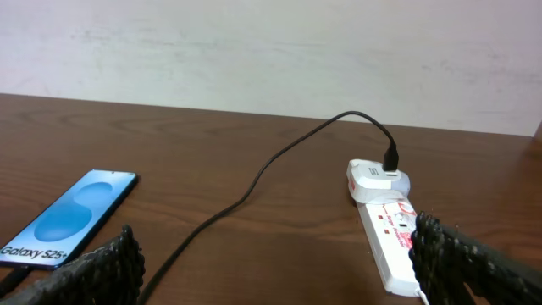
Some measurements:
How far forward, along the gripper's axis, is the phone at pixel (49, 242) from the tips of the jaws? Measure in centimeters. About 14.6 centimeters.
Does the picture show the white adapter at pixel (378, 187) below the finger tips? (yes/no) No.
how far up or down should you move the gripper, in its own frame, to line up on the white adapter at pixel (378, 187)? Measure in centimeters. Down 10.4 centimeters.
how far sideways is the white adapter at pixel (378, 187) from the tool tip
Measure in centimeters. Right 13.0 centimeters.
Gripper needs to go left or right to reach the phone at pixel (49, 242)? Left.
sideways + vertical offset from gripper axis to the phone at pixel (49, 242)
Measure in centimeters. Left 23.0 centimeters, down 13.4 centimeters.
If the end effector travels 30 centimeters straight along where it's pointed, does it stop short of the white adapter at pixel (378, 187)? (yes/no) No.
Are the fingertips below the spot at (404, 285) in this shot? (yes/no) No.
